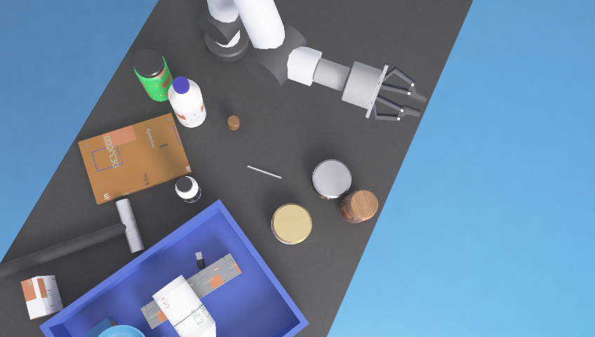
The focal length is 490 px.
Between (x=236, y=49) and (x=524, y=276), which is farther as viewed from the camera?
(x=524, y=276)

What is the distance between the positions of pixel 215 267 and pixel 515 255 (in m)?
1.389

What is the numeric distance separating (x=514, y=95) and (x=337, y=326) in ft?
3.907

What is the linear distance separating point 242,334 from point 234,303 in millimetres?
64

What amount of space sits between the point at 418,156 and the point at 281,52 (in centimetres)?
128.2

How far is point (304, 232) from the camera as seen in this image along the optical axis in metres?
1.026

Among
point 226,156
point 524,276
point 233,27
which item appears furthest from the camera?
point 524,276

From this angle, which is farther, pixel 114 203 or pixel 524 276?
pixel 524 276

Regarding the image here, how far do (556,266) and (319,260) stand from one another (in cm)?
132.2

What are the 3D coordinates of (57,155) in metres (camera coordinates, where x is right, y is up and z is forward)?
(-0.886, 0.048, 1.812)

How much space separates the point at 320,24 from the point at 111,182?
0.588 meters

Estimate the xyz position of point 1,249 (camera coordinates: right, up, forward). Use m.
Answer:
(-1.044, -0.285, 1.733)

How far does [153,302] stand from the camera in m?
0.963

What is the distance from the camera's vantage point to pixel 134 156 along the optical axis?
103.9 centimetres

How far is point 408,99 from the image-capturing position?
114.3 cm

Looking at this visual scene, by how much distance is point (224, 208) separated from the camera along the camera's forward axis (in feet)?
3.207

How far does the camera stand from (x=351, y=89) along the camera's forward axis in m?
0.790

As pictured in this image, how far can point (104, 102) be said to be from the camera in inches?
42.03

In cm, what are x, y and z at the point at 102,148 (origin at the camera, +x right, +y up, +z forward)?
(-41.1, 4.2, 103.5)

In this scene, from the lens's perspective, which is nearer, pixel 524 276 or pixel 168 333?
pixel 168 333

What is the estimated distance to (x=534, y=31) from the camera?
211.6 cm

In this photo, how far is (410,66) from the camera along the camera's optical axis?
1.159 metres

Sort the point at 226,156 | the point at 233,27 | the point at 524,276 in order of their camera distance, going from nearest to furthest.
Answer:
the point at 233,27 < the point at 226,156 < the point at 524,276
